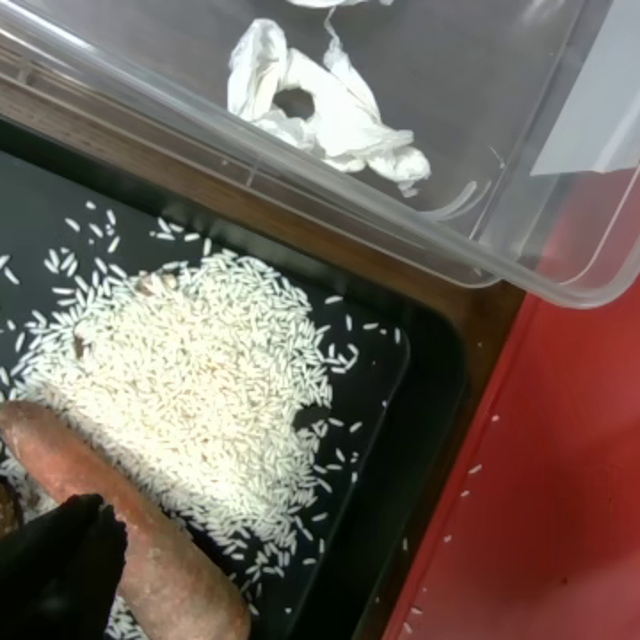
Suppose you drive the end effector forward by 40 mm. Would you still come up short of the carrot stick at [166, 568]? yep
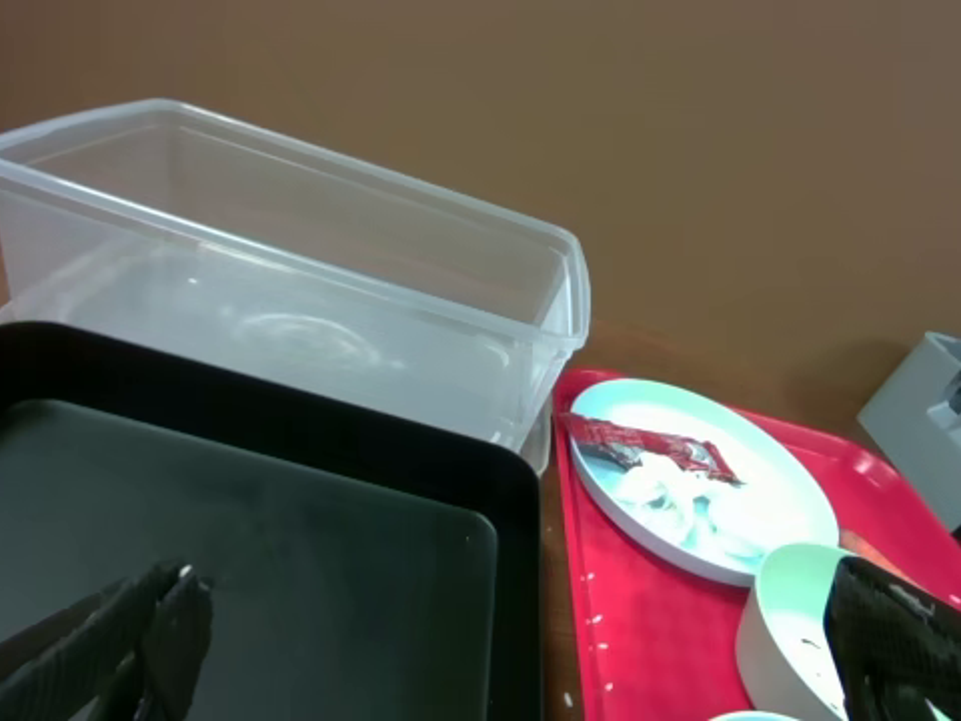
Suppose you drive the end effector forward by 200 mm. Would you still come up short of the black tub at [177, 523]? nope
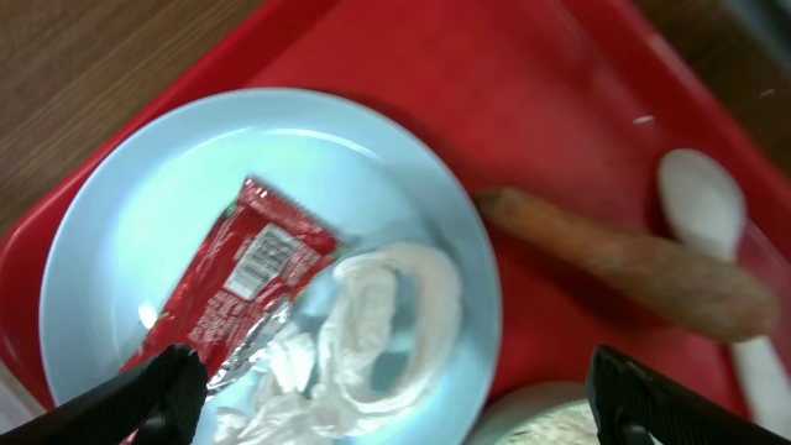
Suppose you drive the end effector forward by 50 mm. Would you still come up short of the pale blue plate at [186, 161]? yep
